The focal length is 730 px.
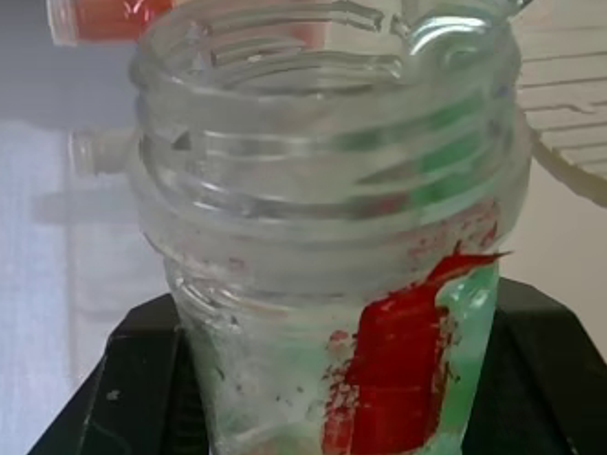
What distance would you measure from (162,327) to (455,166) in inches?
1.39

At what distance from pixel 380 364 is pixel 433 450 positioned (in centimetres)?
1.5

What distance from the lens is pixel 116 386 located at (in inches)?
2.67

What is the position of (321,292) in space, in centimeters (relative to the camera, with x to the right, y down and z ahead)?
(0.1, 0.6, 6.2)

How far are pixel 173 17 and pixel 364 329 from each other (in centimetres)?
3.9

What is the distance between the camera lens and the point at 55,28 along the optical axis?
1.751ft

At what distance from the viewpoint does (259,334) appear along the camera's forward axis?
0.066 m

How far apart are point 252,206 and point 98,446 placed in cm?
2.5

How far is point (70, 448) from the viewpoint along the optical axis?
62mm

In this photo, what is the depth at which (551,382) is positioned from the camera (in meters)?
0.067

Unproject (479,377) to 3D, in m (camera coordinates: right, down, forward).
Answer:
(0.018, 0.016, 0.077)

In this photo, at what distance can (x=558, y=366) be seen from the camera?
6.9 cm

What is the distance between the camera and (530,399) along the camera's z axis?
0.066 metres

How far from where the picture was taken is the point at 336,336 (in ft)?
0.214

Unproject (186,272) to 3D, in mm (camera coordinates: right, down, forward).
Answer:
(-11, 4, 66)

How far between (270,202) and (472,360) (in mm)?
28

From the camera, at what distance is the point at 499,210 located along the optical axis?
0.065 m
